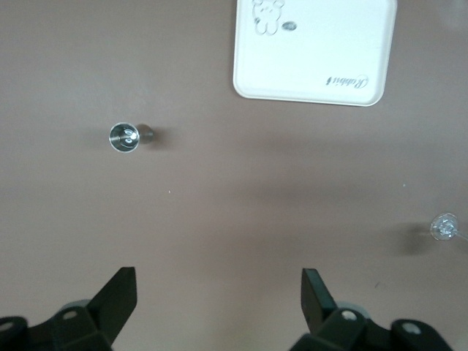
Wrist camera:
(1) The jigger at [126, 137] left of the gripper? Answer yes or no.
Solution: yes
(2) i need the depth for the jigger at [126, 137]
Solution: 45.9 cm
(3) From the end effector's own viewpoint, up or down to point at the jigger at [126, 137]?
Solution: up
